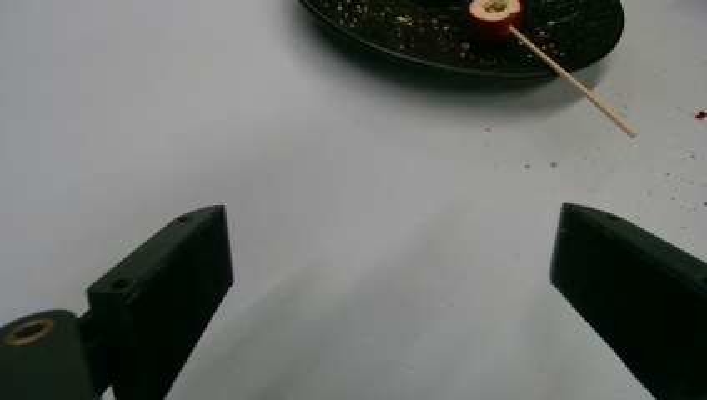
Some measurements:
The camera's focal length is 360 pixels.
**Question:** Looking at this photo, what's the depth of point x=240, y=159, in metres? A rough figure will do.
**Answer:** I'd say 0.16 metres.

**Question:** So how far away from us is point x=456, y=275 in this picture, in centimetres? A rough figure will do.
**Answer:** 14 centimetres, roughly.

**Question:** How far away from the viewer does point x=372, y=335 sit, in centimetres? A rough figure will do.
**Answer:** I'd say 12 centimetres.

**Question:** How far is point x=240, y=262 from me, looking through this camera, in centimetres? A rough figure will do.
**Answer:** The camera is 13 centimetres from point x=240, y=262.

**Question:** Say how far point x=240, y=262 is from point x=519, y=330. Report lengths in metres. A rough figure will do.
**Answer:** My estimate is 0.10 metres.

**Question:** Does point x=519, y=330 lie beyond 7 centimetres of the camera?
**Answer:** Yep

